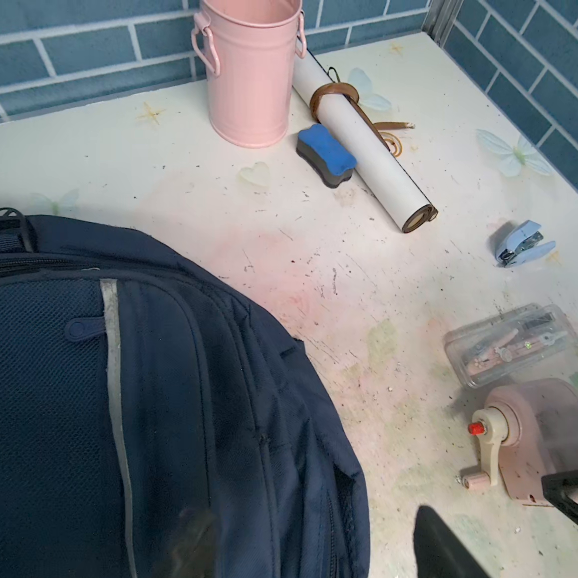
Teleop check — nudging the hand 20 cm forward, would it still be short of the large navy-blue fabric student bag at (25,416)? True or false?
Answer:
false
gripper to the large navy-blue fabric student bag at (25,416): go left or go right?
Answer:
In the photo, the large navy-blue fabric student bag at (25,416) is found to the left of the gripper.
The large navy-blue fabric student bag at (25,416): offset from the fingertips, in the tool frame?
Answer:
Measured from the fingertips in the tool frame, the large navy-blue fabric student bag at (25,416) lies 16.2 cm left, 4.2 cm down and 9.2 cm forward.
